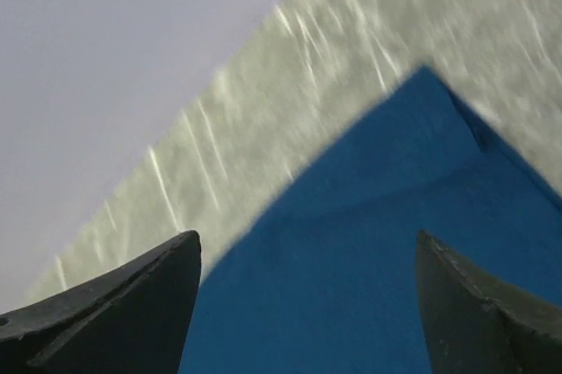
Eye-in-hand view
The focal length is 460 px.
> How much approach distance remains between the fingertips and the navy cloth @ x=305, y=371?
About 29 mm.
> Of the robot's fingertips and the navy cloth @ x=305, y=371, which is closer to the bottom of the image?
The navy cloth @ x=305, y=371.
